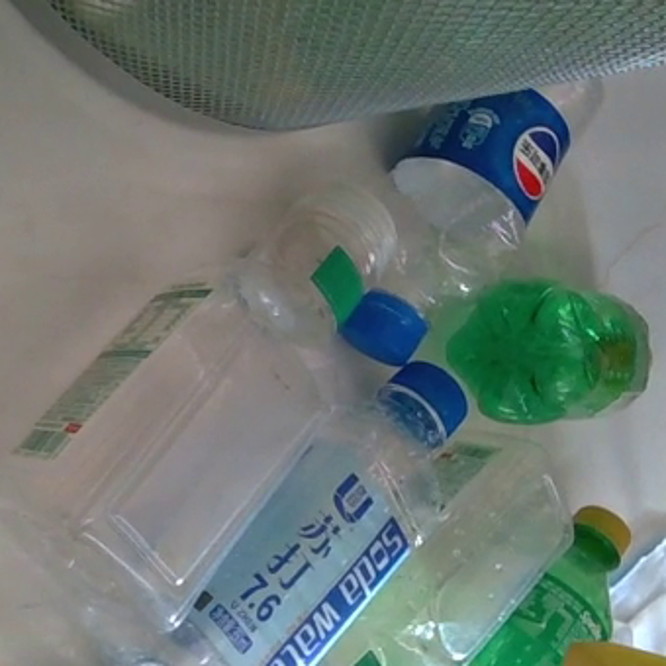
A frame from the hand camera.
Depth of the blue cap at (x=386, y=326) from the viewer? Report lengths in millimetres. 289 mm.
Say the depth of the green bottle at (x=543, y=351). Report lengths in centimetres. I'd estimate 30 cm.
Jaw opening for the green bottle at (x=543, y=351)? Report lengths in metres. Just about 0.06 m.
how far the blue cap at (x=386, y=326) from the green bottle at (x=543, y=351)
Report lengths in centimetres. About 7 cm, straight-line.
